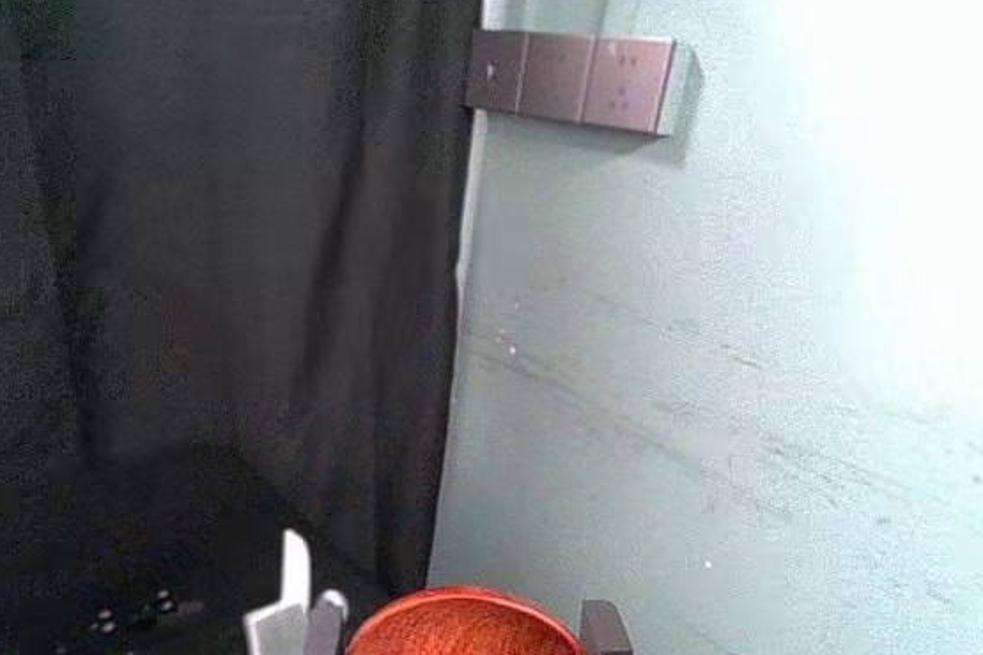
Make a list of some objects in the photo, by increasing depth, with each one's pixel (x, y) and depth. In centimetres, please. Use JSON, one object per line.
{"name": "electrical outlet", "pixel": [627, 84], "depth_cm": 70.1}
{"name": "electrical outlet", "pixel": [557, 71], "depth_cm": 75.7}

